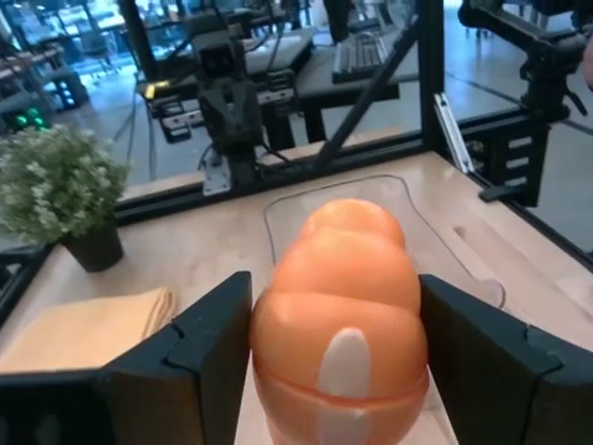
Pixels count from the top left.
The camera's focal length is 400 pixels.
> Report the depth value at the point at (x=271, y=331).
3.4 inches
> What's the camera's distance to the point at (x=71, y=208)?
20.1 inches
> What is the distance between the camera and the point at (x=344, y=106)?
39.8 inches
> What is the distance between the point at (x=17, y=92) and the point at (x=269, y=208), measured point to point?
171.1 inches
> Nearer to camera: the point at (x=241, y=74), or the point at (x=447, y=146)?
the point at (x=241, y=74)
